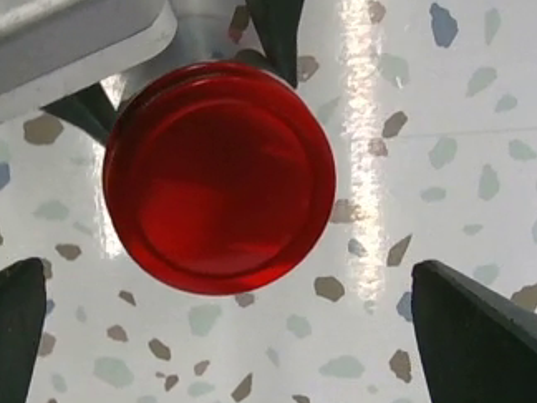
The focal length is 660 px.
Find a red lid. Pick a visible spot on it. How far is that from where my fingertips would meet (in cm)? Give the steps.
Where the fingertips would meet: at (225, 274), depth ≈ 14.9 cm
Red lid: at (221, 176), depth ≈ 17.3 cm
Ahead = object depth - fingertip depth = 17.3 - 14.9 = 2.4 cm
Right of the fingertips ≈ -0.1 cm
Down from the fingertips ≈ -2.3 cm
Straight-line distance = sqrt(ahead^2 + right^2 + down^2) = sqrt(2.4^2 + (-0.1)^2 + (-2.3)^2) = 3.3 cm
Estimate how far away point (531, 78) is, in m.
0.291
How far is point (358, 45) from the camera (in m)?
0.288
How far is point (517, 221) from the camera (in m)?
0.308
